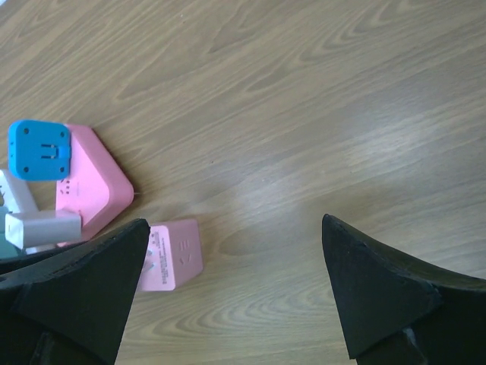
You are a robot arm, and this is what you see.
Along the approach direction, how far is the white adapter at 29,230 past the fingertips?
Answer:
~2.9 inches.
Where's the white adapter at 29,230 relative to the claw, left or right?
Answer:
Left.
